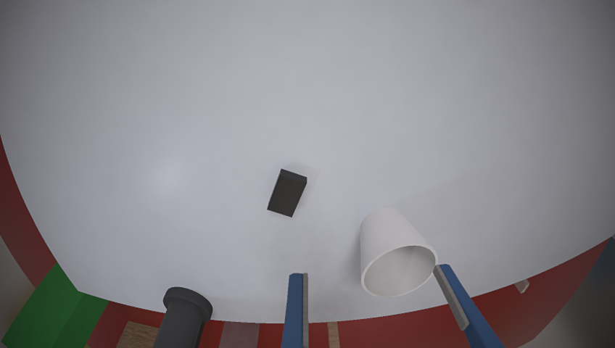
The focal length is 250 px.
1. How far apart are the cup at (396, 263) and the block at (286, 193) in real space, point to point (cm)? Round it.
16 cm
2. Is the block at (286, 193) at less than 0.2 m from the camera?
No
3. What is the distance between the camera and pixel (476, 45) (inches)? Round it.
8 in
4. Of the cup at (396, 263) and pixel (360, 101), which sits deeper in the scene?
The cup at (396, 263)
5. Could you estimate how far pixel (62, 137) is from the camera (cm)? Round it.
24 cm
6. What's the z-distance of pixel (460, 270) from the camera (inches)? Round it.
14 in
